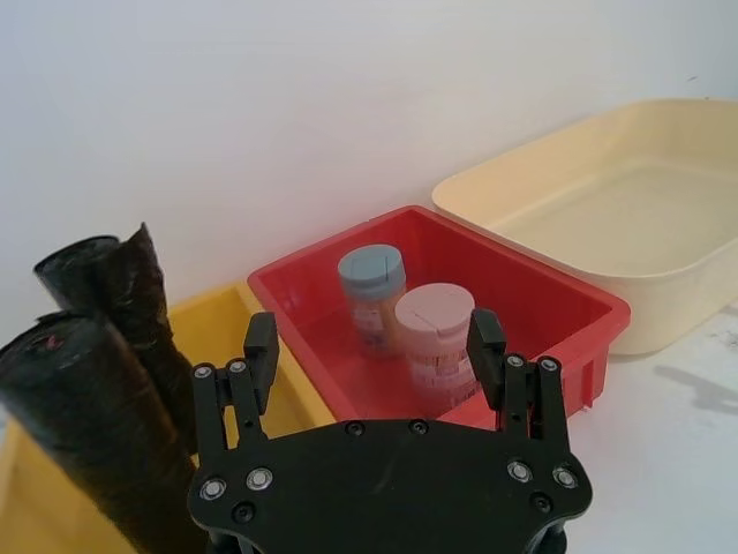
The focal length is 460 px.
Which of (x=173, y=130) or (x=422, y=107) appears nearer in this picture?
(x=173, y=130)

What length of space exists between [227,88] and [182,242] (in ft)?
0.463

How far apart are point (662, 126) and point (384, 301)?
0.454 m

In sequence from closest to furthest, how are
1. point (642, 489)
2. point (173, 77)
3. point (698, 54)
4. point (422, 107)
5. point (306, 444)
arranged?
point (306, 444), point (642, 489), point (173, 77), point (422, 107), point (698, 54)

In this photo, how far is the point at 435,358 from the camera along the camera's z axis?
0.281 metres

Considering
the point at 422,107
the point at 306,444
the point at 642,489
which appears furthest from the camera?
the point at 422,107

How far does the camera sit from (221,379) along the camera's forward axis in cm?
15.2

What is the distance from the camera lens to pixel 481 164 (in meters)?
0.519

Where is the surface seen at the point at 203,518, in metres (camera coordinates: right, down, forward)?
(-0.036, 0.052, 0.098)

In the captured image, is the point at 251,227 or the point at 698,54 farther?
the point at 698,54

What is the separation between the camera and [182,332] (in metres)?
0.402

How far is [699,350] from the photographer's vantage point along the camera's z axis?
1.088 ft

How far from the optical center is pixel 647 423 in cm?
29.2

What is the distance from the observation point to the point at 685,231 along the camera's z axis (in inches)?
18.16

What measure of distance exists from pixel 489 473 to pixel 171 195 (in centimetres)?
36.8

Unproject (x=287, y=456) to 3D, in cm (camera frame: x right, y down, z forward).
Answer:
(-2.0, 4.4, 11.1)

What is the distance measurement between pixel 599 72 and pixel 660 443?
1.646 feet

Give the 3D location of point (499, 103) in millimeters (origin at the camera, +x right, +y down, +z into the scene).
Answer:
(159, -211, 542)

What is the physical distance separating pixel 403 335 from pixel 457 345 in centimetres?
3.5

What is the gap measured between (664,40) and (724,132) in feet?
0.671

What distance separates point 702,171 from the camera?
1.724 ft

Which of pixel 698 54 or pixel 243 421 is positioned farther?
pixel 698 54

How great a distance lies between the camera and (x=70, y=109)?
0.336 metres
